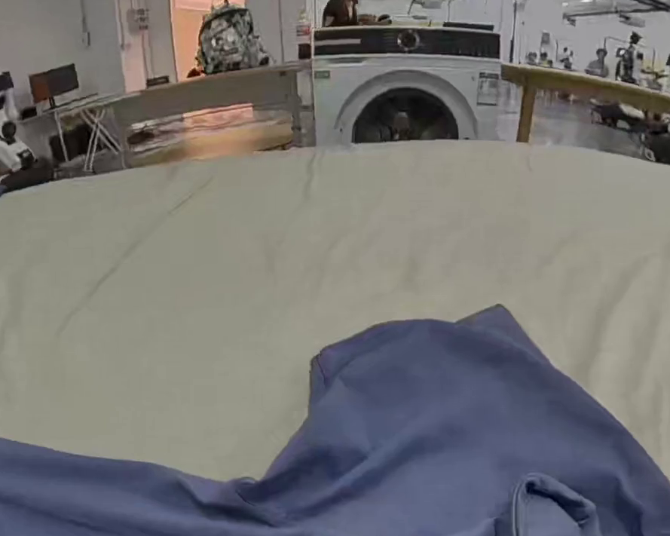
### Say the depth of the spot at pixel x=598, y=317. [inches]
11.6 inches

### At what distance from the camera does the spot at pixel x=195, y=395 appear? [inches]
10.4 inches

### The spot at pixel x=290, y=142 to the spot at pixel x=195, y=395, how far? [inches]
60.5 inches

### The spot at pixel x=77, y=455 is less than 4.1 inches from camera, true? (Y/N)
N

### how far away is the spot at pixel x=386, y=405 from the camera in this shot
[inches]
8.8 inches

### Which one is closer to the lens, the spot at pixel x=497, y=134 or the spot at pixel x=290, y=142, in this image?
the spot at pixel x=497, y=134

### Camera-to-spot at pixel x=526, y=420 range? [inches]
8.0 inches

